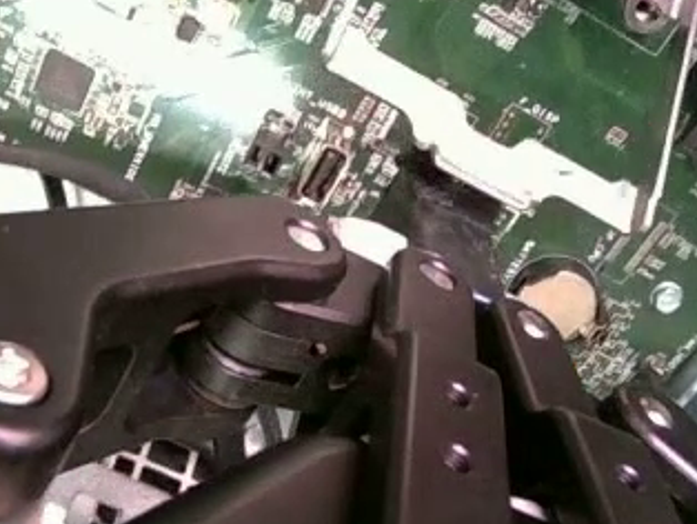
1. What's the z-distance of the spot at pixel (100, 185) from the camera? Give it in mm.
193
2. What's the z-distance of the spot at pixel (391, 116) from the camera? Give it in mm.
195
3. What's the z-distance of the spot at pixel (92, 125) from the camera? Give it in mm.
198
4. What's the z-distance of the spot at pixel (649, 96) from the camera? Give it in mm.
190
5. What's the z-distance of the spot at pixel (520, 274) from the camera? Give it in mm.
210
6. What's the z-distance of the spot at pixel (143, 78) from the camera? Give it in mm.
192
